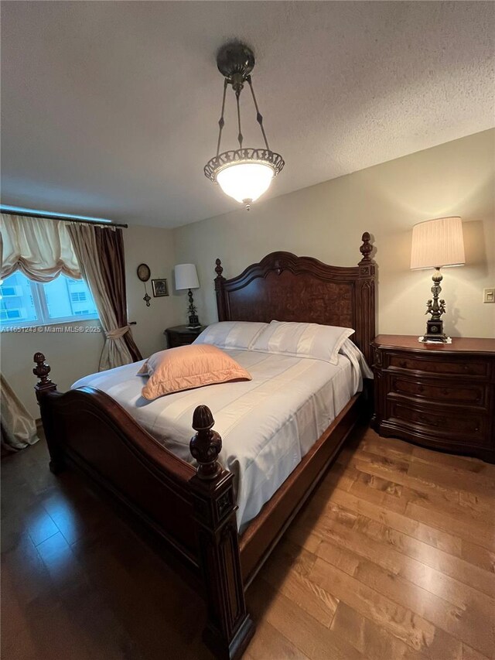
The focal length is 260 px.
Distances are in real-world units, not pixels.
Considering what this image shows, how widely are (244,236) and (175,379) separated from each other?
2226 millimetres

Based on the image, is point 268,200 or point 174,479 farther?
point 268,200

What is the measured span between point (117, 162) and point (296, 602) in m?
2.80

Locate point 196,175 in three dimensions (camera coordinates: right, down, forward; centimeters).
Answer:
(-43, -132, 225)

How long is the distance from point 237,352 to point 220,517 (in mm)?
1792

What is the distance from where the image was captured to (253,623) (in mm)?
1061

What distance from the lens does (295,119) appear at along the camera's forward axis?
5.21 ft

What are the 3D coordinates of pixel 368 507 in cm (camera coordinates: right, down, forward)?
(72, 106, 158)

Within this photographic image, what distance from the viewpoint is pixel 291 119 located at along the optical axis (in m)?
1.59

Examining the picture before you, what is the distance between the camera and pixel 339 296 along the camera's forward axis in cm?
261

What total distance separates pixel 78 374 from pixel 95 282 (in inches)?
44.1

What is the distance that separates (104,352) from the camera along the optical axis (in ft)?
10.8

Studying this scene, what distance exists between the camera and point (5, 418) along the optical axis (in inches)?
97.6

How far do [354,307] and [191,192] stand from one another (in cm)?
195

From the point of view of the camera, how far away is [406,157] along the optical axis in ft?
7.18

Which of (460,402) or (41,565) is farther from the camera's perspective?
(460,402)

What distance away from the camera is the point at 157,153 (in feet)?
6.11

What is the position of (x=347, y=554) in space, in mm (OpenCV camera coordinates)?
(501, 1121, 1324)

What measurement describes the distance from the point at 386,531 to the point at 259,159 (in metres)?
1.99

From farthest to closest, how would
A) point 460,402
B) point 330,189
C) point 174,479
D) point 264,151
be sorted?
1. point 330,189
2. point 460,402
3. point 264,151
4. point 174,479

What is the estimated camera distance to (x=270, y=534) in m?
1.23

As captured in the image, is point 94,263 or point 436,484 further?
point 94,263

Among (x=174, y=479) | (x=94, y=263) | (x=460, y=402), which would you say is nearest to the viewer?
(x=174, y=479)
